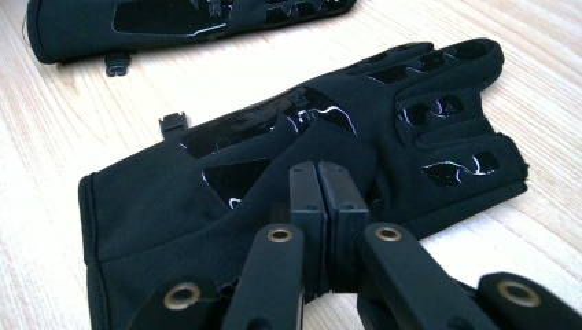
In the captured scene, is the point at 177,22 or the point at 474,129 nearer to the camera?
the point at 474,129

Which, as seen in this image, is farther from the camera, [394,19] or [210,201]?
[394,19]

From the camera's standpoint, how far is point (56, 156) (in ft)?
0.497

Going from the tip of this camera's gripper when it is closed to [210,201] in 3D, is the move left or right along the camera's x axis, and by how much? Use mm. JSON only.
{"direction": "left", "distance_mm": 40}

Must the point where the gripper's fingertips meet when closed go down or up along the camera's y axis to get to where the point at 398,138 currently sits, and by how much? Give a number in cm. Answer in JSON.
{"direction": "up", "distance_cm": 1.8}

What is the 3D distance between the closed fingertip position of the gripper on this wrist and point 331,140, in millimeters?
23

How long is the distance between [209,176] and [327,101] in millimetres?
66

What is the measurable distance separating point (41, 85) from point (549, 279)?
27.0 cm

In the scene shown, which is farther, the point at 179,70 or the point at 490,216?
the point at 179,70

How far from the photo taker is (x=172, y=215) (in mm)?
113

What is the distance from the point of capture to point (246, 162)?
0.401 ft

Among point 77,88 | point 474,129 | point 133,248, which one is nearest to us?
point 133,248

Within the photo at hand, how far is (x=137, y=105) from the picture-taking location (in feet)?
0.540

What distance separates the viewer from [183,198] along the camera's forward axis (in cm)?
11.5

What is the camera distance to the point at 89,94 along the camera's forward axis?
169mm

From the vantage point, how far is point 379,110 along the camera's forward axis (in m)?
0.139

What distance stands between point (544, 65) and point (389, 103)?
10.3 cm

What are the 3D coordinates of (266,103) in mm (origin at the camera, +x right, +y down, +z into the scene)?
(-12, -31, 151)

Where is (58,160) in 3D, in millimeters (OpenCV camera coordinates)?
(-118, -2, 150)

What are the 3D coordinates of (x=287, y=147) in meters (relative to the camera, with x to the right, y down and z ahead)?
(-0.001, -0.007, 0.125)

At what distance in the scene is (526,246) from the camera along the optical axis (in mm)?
122

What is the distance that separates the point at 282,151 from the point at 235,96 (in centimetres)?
5.8

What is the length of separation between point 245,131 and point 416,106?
82 millimetres

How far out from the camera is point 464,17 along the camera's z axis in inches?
7.39

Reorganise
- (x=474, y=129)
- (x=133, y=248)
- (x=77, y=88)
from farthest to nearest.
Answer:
1. (x=77, y=88)
2. (x=474, y=129)
3. (x=133, y=248)

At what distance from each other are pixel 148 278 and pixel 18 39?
0.198m

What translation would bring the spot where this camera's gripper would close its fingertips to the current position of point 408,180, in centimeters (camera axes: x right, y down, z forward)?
(4.1, 0.0, 1.4)
